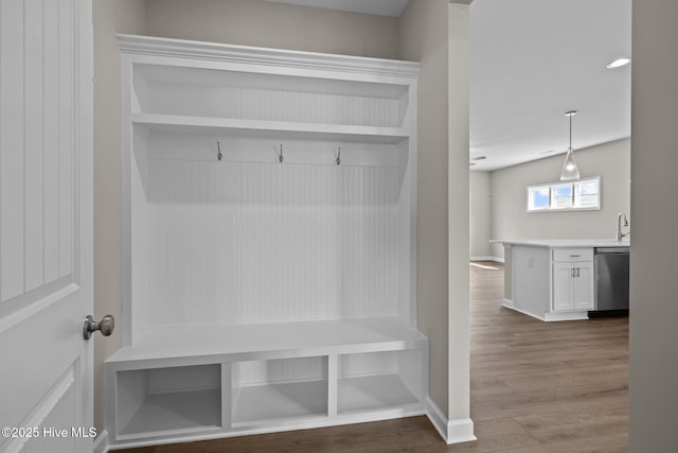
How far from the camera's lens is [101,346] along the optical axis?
1.71 metres

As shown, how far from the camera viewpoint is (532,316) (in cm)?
434

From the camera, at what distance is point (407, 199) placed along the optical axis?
2.38 meters

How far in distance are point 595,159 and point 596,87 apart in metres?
3.92

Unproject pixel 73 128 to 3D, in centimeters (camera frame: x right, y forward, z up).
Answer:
(-64, 84, 24)

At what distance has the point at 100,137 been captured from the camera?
168 centimetres

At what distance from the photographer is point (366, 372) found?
254 centimetres

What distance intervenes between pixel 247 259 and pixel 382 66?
5.07 ft

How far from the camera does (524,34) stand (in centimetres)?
267

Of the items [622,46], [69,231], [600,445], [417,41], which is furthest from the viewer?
[622,46]

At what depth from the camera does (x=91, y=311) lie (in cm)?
96

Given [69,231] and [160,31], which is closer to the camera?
[69,231]

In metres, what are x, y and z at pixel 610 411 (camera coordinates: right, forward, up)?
(1.70, 2.18, -1.15)

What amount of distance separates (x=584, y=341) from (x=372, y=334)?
8.66ft

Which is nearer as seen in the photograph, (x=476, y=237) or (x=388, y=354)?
(x=388, y=354)

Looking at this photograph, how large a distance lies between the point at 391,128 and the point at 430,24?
0.63 m

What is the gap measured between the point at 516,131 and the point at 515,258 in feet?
7.42

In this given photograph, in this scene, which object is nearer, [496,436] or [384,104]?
[496,436]

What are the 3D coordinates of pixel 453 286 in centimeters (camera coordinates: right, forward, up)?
(62, 189, -33)

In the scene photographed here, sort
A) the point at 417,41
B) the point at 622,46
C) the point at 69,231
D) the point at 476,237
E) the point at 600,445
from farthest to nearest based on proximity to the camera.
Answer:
the point at 476,237 > the point at 622,46 > the point at 417,41 > the point at 600,445 > the point at 69,231

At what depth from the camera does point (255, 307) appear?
7.91 feet

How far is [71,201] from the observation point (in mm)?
836

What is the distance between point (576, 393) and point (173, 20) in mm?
3705
